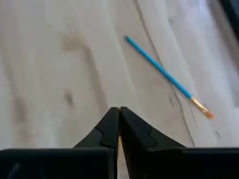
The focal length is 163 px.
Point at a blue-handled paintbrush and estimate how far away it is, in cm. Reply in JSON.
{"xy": [160, 69], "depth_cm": 25.0}
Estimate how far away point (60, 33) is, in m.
0.25
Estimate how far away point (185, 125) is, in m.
0.24
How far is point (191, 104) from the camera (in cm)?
24.4
